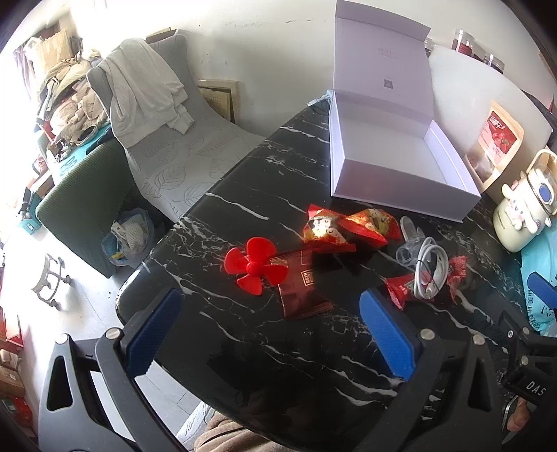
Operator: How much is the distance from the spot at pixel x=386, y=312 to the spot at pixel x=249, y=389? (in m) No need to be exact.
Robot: 0.13
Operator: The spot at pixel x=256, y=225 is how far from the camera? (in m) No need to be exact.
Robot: 0.23
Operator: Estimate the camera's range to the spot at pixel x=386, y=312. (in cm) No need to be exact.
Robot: 8
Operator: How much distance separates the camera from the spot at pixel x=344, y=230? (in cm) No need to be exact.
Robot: 19
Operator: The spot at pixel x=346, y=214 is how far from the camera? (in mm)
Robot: 240
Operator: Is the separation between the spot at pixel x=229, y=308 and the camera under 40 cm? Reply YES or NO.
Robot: YES
